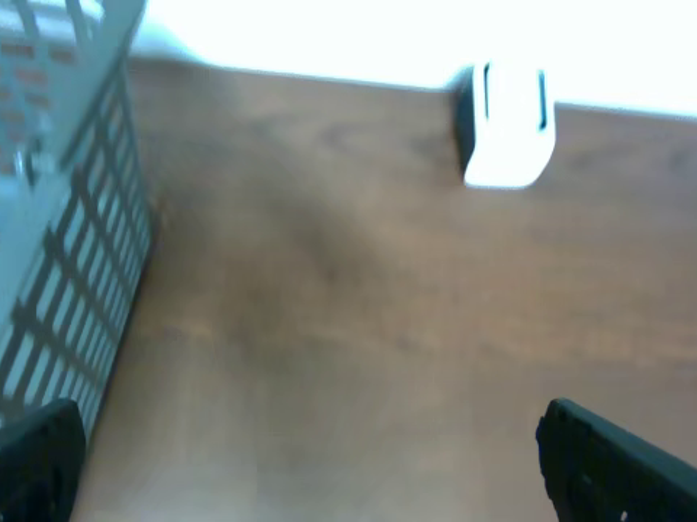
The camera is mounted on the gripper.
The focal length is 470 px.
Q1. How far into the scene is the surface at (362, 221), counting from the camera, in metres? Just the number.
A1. 0.512

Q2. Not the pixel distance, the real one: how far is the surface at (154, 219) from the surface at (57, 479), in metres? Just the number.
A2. 0.420

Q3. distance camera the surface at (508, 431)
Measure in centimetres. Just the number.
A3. 44.1

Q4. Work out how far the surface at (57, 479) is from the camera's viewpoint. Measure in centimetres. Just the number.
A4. 8.4

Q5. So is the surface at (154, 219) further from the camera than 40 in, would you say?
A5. No.

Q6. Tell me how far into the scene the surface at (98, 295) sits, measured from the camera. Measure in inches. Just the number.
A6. 11.1

